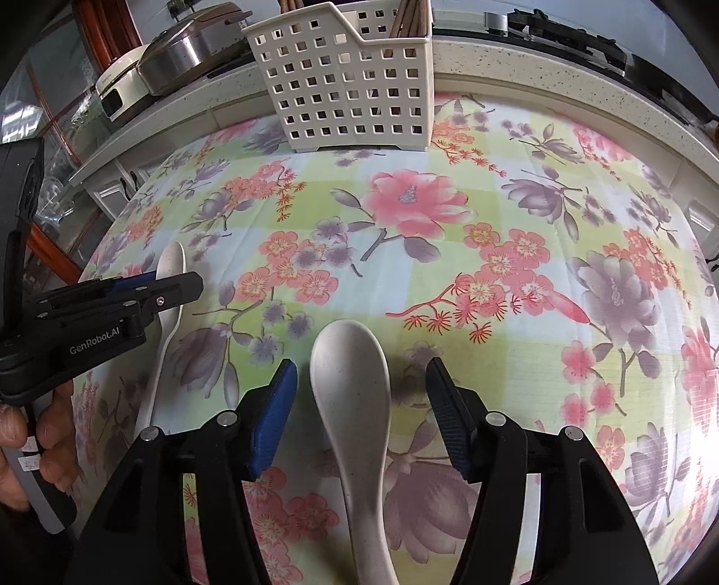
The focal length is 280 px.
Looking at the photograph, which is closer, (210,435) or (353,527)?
(210,435)

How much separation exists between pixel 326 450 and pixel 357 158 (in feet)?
0.76

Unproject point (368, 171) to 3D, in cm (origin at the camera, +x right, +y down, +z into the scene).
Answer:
(0.6, -10.6, 21.7)

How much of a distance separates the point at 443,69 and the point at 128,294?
32.4cm

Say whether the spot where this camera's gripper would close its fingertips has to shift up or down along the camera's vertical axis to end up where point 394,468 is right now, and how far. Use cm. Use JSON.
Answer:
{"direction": "down", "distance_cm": 4.0}

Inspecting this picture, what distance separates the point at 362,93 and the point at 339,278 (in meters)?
0.16

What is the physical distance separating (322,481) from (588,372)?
14.8 centimetres

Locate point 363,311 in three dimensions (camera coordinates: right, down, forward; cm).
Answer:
(0.1, 0.8, 15.0)

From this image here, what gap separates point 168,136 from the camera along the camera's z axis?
362 mm

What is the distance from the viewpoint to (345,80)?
6.85 inches

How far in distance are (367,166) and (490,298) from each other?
0.15 metres

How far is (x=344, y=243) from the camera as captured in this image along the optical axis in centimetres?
17.8

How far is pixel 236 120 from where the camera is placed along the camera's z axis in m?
0.34

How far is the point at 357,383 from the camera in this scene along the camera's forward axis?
11.5cm

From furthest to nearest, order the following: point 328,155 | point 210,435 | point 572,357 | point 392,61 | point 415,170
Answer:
1. point 328,155
2. point 415,170
3. point 392,61
4. point 572,357
5. point 210,435

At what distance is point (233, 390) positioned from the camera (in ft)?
0.45

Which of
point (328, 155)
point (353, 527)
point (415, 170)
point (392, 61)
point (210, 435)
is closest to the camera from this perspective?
point (210, 435)

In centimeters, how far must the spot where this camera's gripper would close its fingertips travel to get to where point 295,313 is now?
5.5

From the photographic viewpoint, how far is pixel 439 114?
0.834 ft

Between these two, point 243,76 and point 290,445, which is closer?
point 290,445

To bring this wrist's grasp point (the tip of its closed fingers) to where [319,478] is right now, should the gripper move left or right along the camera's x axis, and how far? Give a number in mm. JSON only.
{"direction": "left", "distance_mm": 21}

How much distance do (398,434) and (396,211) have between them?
5.55 inches

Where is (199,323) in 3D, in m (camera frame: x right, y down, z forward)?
(-0.110, 0.018, 0.165)

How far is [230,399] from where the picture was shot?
0.14 meters

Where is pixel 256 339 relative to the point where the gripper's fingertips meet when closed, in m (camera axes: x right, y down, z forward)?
(-0.062, -0.012, 0.023)

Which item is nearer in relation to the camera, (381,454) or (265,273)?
(381,454)

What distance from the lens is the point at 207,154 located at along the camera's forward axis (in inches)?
12.65
